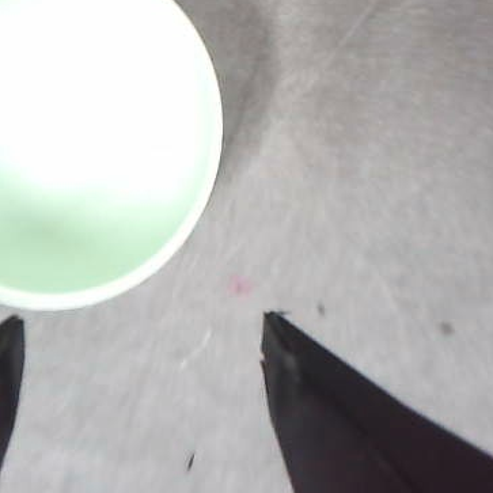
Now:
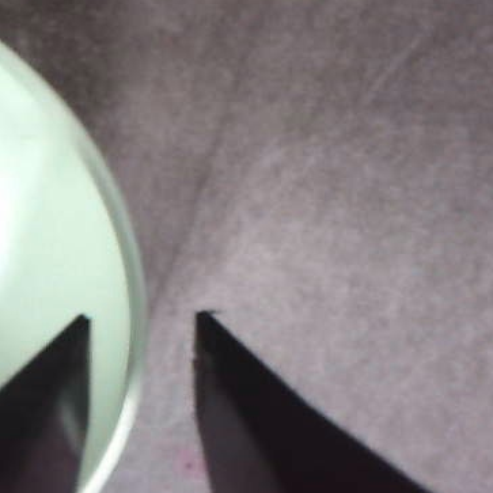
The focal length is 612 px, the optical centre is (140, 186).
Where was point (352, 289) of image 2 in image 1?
[340, 161]
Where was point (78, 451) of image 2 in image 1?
on the gripper
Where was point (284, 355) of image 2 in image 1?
[300, 206]
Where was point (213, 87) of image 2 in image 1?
[253, 39]
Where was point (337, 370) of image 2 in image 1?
[334, 215]
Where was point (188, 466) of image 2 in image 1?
[238, 289]
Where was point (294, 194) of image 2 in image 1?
[302, 102]
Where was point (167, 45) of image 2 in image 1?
[226, 16]
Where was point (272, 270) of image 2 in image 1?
[290, 151]
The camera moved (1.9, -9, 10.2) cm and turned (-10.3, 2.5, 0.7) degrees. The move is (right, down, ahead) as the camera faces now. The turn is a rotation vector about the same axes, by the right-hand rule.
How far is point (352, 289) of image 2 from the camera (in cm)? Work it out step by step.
Match in image 1: (340, 161)
Lens distortion: small
Without the rotation = (340, 161) rotated by (10.3, -2.5, -0.7) degrees = (314, 48)
Parallax in y = 48 - 289 = -241 px
Pixels from centre = 48 - 186 = -138 px
Depth = (focal length * move down - pixels from centre * move ahead) / parallax = (612 * (-9) - (-138) * 10.2) / (-241) = (-5508 - (-1407.6)) / (-241) = -4100.4 / (-241) = 17.0 cm
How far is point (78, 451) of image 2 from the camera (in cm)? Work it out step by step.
Match in image 1: it moves with the camera, so can't triangulate
Depth by eye ~ 10.5 cm
